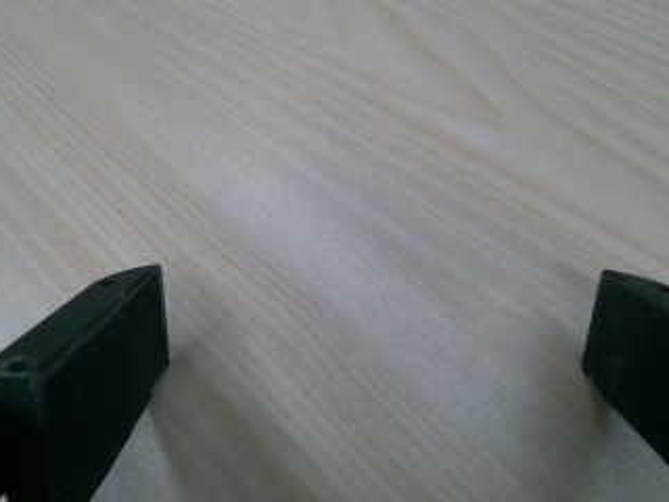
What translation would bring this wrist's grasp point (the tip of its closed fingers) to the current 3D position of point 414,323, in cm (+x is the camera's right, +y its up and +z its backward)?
(1.1, -1.0, 0.8)

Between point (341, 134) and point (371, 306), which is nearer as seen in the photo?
point (371, 306)

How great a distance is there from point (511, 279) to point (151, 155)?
0.100 m

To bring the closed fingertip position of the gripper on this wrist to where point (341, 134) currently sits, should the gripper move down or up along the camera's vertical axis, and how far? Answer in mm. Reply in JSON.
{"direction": "up", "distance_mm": 39}

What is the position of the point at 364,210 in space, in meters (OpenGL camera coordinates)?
(0.008, 0.011, -0.118)

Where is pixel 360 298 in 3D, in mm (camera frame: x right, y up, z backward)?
(6, -11, -107)

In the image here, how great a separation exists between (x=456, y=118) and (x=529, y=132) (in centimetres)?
2.1

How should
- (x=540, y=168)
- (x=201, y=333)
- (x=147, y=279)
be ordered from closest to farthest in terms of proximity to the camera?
(x=147, y=279) → (x=201, y=333) → (x=540, y=168)

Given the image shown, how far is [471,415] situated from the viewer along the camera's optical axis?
9.5cm

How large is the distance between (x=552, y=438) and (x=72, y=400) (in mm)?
88

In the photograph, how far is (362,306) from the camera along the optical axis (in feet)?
0.347

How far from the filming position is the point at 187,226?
11.5cm

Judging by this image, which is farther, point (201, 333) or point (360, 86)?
point (360, 86)

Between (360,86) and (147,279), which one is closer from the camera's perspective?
(147,279)

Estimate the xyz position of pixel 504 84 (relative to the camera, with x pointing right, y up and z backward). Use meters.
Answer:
(0.052, 0.051, -0.139)

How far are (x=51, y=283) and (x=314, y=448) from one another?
7.3 cm

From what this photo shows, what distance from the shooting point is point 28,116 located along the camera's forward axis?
0.132 m

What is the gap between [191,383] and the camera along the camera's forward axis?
9.8 centimetres

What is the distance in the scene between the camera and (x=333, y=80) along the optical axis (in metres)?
0.139

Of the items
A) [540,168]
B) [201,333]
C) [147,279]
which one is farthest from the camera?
[540,168]

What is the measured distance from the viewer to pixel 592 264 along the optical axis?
112 millimetres

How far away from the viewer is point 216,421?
0.094m

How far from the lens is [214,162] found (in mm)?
124

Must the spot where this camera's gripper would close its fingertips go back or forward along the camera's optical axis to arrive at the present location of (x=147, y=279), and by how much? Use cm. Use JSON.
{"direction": "back", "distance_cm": 4.1}

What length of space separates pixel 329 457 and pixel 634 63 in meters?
0.149

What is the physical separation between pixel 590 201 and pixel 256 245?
3.46 inches

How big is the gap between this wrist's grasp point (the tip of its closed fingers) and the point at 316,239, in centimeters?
1.5
